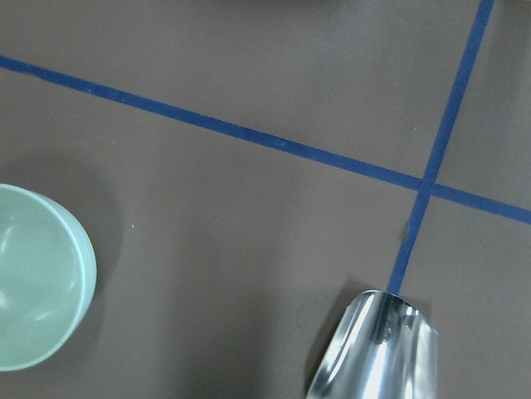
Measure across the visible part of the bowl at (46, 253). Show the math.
Actual size ≈ 12.2 cm
Edge pixels: (48, 199), (48, 357)
Apparent size = 357 - 199 = 158 px
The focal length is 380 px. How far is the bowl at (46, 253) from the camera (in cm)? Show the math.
Distance = focal length × actual size / apparent size = 380 × 12.2 / 158 = 29.3 cm
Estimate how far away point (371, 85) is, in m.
0.305
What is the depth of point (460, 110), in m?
0.300
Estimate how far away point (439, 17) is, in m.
0.299
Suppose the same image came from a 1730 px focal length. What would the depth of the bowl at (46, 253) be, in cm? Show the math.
Distance = focal length × actual size / apparent size = 1730 × 12.2 / 158 = 133.6 cm
